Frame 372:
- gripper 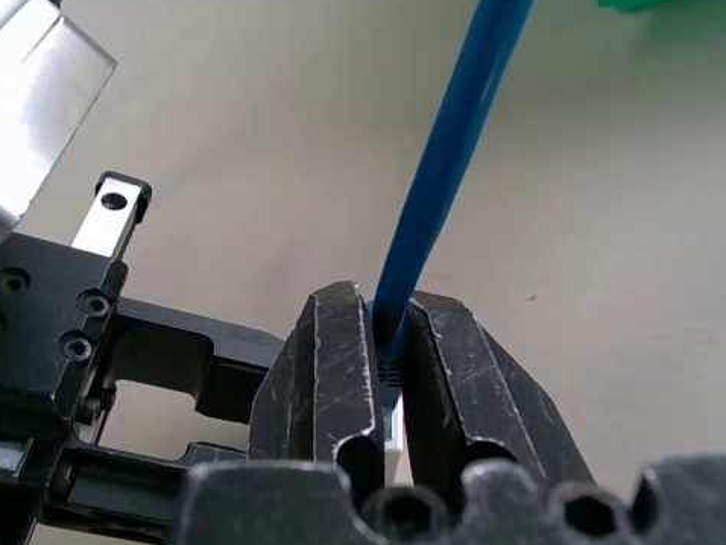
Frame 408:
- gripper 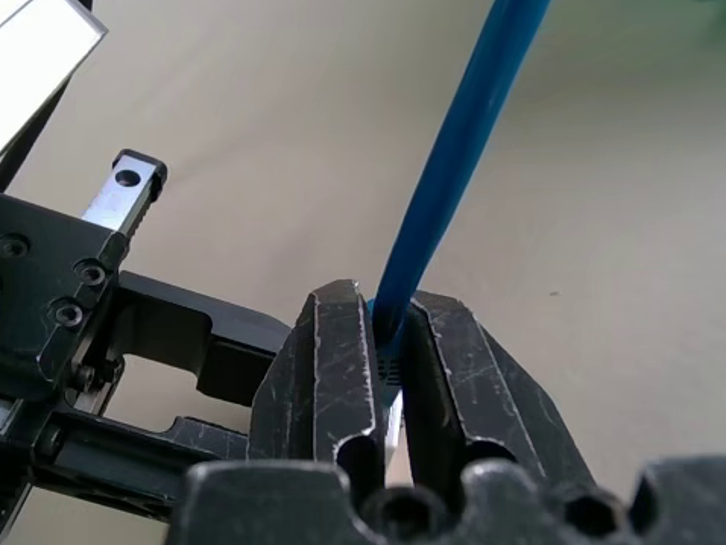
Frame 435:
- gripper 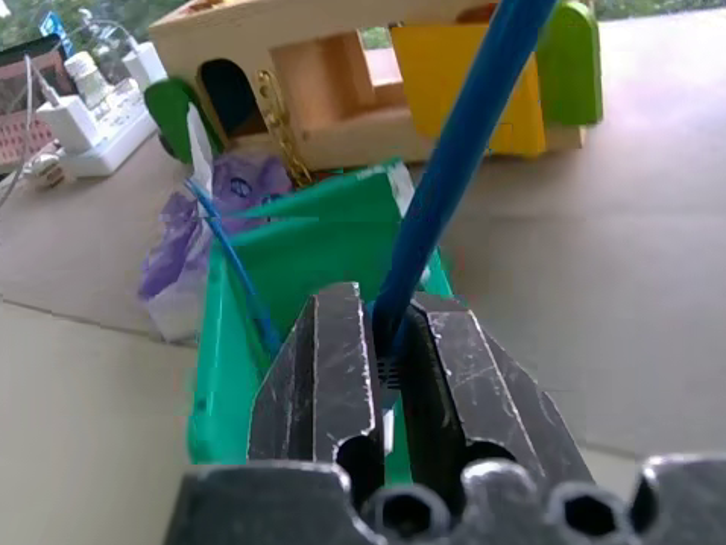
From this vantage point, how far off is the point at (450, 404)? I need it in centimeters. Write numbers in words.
seven centimetres
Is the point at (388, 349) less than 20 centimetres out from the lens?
yes
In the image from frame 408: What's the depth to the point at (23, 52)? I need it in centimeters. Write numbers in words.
eight centimetres
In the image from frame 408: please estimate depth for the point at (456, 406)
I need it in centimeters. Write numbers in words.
seven centimetres
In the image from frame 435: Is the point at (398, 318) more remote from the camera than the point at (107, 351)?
no
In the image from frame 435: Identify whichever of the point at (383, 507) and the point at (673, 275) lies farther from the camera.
the point at (673, 275)
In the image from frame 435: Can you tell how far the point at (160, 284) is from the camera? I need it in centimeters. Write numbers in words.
forty-one centimetres
